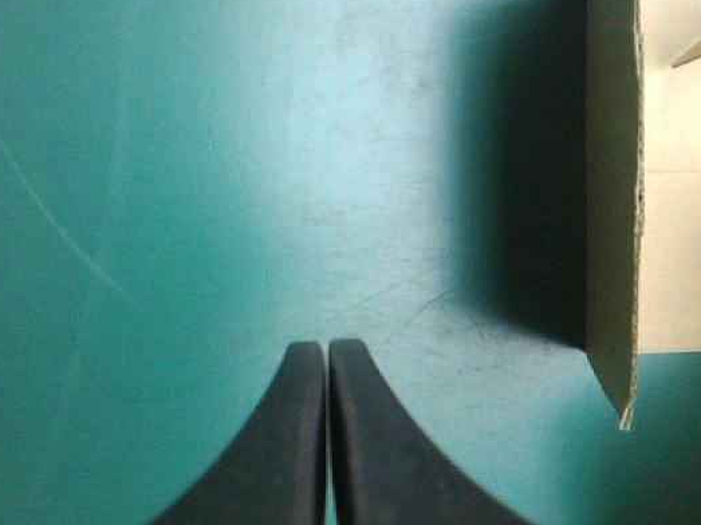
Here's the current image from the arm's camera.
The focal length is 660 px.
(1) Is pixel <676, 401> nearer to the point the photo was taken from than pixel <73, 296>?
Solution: no
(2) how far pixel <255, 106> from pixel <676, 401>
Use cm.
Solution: 23.2
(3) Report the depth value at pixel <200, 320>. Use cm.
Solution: 28.0
